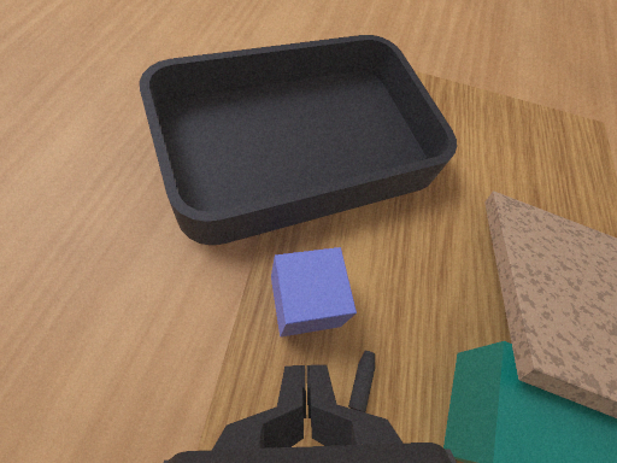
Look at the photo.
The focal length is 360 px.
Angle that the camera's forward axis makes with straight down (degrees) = 27
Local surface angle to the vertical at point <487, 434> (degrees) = 0
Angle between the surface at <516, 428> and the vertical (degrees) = 90
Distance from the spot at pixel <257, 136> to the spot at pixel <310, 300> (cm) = 12.6
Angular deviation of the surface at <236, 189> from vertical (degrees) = 90
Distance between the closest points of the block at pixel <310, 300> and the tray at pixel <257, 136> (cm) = 2.7
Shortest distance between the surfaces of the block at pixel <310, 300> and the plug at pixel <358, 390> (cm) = 1.7
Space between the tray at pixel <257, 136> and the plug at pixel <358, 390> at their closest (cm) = 8.2
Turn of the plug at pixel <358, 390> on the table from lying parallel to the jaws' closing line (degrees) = 71
